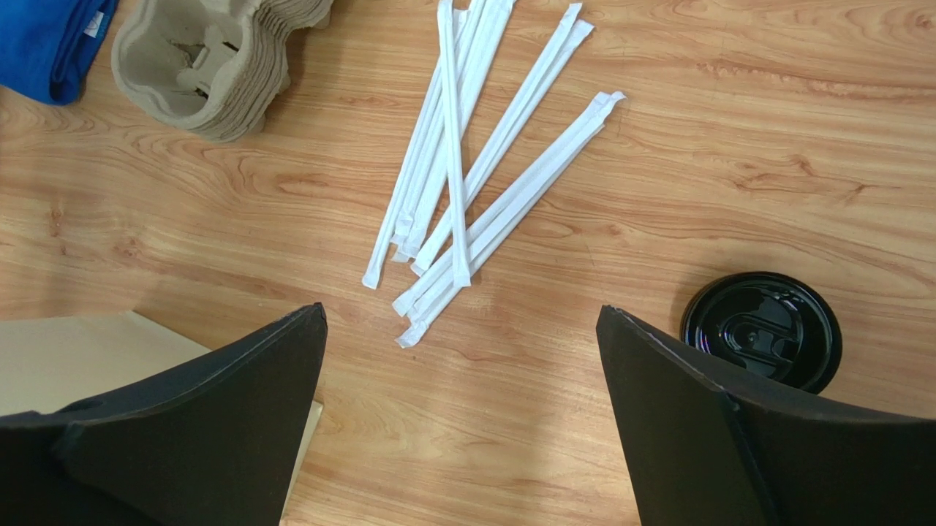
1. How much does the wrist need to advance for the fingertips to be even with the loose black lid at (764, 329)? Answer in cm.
Something like 8.4 cm.
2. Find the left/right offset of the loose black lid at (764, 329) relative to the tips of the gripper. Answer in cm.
20.4 cm right, approximately.
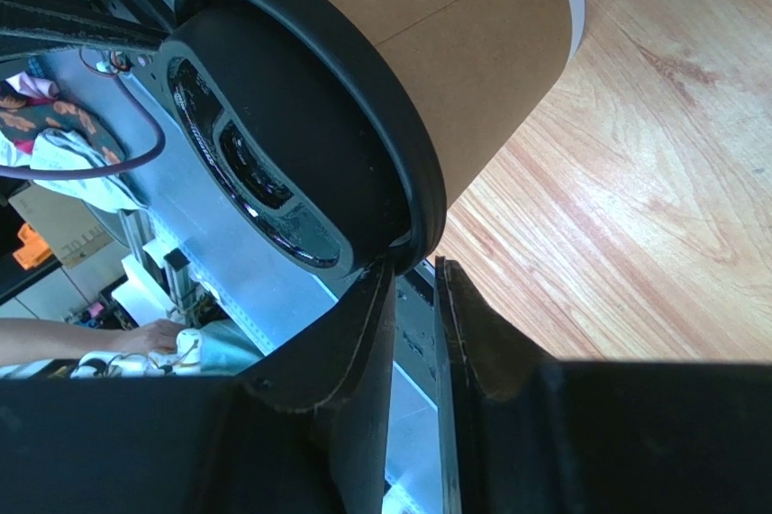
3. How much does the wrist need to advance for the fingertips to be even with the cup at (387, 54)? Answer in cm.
Something like 2.1 cm.
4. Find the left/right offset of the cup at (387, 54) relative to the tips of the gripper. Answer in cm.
0.5 cm left, approximately.
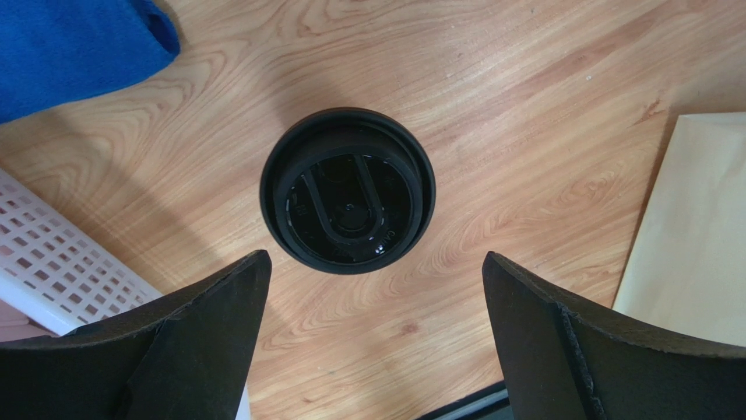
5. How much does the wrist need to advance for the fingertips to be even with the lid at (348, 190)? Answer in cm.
Something like 4.2 cm.
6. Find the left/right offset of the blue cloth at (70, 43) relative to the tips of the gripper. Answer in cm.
16.8 cm left, approximately.
